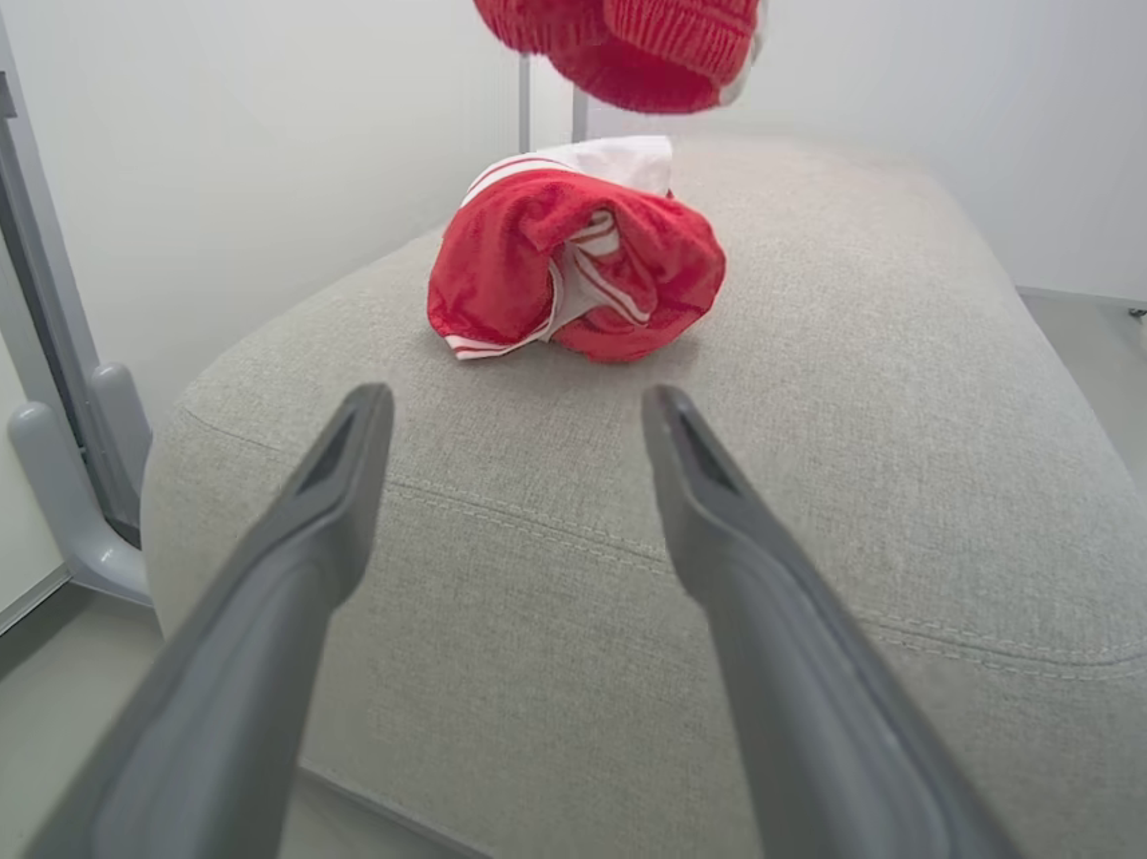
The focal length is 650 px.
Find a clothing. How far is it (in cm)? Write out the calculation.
Position in the image: (581, 261)
Edges: (440, 248), (719, 248)
Size in the image = 719 - 440 = 279 px
Physical size ≈ 14.2 cm
Depth = focal length × physical size / size in the image = 650 × 14.2 / 279 = 33.1 cm
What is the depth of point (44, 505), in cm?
57.0
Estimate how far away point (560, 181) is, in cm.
30.5
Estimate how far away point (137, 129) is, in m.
0.592
